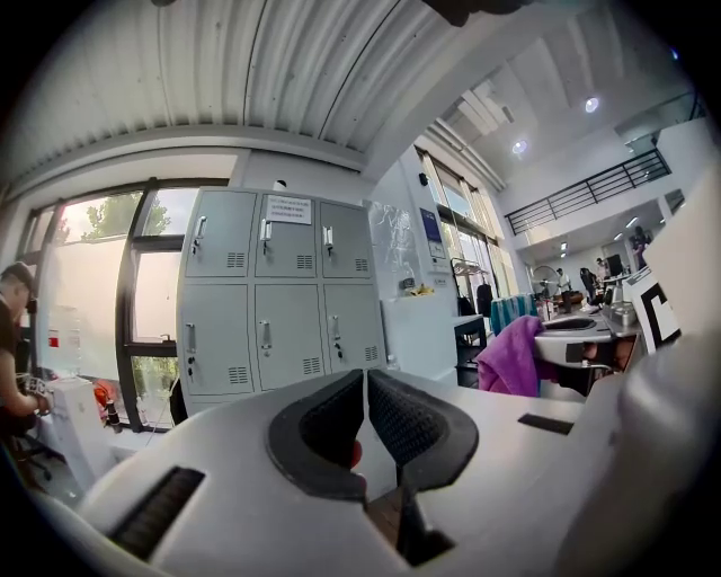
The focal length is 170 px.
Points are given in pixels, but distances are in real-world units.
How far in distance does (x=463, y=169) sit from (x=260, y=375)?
20.030 feet

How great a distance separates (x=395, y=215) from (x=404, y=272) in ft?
1.419

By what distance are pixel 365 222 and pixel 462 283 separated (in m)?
2.247

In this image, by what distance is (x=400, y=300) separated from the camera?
2.780ft

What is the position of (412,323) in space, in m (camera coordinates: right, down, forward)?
(0.267, 0.189, 0.856)

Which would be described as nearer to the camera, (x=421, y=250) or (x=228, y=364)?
(x=228, y=364)

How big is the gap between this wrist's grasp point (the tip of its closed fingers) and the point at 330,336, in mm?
642

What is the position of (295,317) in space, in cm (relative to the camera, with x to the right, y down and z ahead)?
(-27.0, 12.0, 66.5)

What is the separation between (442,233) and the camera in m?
2.136

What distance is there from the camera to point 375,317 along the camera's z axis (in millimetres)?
844

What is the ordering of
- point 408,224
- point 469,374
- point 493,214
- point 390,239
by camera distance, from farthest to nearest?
1. point 493,214
2. point 469,374
3. point 408,224
4. point 390,239

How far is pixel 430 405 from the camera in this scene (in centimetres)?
6.2

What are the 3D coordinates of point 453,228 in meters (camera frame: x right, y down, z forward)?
(1.716, -1.120, 2.862)

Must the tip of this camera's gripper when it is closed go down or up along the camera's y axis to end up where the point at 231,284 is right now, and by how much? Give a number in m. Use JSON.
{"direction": "up", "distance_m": 0.067}

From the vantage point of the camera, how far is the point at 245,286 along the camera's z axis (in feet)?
1.942

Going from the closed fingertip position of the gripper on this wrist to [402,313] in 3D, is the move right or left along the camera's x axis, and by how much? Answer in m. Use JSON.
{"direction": "right", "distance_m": 0.199}

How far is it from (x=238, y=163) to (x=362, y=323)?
5.179ft

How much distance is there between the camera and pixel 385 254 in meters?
1.039

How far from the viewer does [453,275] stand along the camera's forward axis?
2.046 meters

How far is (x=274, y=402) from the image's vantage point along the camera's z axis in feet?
0.211

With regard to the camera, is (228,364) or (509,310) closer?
(228,364)

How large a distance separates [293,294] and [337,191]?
121.3cm

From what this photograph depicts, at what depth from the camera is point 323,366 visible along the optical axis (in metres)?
0.673

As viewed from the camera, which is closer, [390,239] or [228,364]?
[228,364]

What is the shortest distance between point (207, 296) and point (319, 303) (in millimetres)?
451

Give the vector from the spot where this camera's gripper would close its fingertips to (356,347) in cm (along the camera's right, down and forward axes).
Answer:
(-3.1, 22.4, 65.1)

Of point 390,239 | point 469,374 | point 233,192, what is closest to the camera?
point 233,192
